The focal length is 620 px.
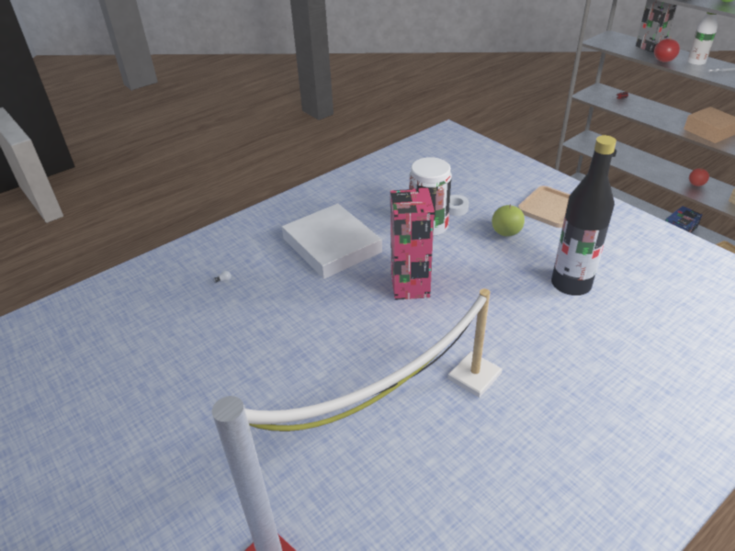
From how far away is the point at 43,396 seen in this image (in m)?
1.01

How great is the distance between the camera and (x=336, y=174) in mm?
1502

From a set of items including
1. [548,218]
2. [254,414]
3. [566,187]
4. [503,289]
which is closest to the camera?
[254,414]

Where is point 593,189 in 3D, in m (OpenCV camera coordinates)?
(0.372, -0.142, 1.015)

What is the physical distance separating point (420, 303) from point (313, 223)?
30.3 centimetres

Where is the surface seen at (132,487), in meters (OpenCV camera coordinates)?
(-0.334, 0.301, 0.875)

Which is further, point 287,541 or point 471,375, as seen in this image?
point 471,375

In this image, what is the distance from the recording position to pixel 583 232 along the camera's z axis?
105.4cm

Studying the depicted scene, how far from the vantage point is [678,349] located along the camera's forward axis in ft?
3.40

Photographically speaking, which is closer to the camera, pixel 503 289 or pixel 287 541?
pixel 287 541

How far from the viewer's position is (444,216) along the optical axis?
1271mm

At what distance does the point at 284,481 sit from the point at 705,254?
0.93 meters

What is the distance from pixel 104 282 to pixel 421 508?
770 millimetres

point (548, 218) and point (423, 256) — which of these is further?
point (548, 218)

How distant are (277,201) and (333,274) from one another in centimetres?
30.0

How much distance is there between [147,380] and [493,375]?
57.0cm

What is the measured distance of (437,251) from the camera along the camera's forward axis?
1.26m

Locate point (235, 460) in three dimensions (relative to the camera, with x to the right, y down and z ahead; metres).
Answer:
(-0.120, 0.169, 0.562)

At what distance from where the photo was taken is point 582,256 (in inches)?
42.74

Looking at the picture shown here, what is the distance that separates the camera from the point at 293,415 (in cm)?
61.3

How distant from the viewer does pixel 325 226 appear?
1281 millimetres

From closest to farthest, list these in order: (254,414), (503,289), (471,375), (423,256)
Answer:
(254,414) < (471,375) < (423,256) < (503,289)

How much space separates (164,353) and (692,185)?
1920mm
